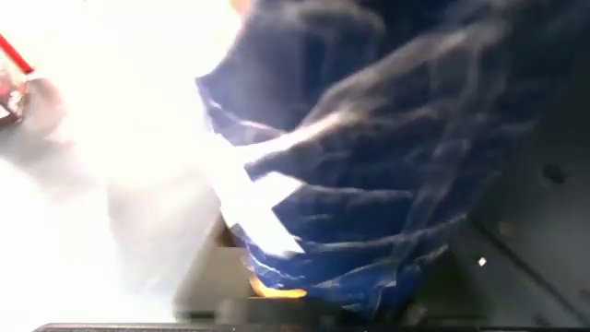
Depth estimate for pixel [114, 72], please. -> 34 cm.
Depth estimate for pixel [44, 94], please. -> 32 cm.
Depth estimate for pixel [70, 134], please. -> 28 cm.
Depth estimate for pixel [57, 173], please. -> 26 cm.
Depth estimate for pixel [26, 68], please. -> 34 cm.
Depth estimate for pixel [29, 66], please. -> 34 cm.
